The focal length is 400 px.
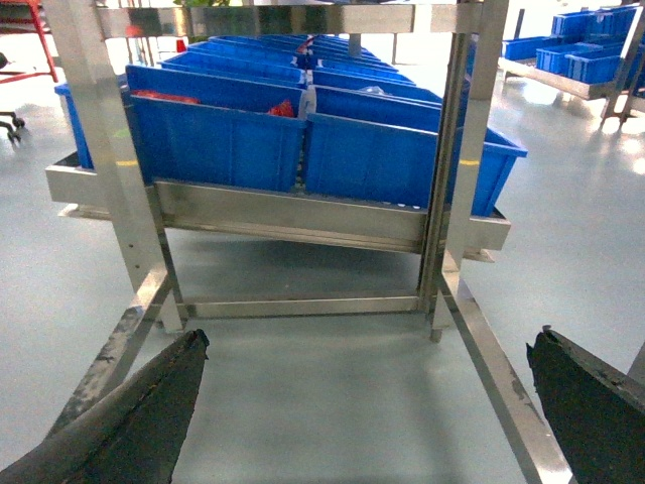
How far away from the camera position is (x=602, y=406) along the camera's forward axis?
0.075 metres

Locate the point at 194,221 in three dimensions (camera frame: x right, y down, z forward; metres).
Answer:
(-0.289, -0.066, 0.867)

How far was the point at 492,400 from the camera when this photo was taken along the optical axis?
56.7 cm

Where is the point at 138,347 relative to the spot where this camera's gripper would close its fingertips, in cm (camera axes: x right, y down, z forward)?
(-32.4, 13.5, 56.7)

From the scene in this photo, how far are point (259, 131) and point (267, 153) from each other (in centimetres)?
4.8

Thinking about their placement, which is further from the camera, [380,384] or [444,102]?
[380,384]

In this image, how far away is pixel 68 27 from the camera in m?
0.611

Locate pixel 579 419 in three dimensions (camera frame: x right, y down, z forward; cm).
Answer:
(5.1, 3.4, 8.2)

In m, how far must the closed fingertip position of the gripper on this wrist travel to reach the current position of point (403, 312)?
0.938

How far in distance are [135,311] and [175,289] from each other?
5.27 inches

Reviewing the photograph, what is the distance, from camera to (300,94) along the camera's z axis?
108.0 centimetres

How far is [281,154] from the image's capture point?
2.750ft

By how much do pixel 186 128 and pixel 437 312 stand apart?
0.639m

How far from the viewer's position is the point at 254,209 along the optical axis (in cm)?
85.6

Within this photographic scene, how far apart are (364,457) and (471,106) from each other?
60.9 cm

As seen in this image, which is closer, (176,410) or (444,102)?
(176,410)

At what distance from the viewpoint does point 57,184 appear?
31.39 inches

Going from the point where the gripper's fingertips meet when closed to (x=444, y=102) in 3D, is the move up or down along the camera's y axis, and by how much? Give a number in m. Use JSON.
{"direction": "up", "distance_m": 0.293}

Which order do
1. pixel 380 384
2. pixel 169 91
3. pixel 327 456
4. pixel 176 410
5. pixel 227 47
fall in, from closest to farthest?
1. pixel 176 410
2. pixel 327 456
3. pixel 380 384
4. pixel 169 91
5. pixel 227 47

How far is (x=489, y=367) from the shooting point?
589mm

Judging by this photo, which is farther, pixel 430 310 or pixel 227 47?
pixel 227 47

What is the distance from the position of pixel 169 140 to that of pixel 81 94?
0.589 feet

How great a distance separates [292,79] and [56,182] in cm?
90.2

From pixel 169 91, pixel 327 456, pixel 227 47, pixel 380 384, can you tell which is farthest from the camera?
pixel 227 47

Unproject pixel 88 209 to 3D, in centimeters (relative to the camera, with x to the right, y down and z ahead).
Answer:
(-50.3, -9.0, 84.3)

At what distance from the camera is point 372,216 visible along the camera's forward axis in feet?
2.900

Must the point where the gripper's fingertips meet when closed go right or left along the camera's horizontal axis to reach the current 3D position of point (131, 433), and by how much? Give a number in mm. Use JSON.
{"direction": "left", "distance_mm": 45}
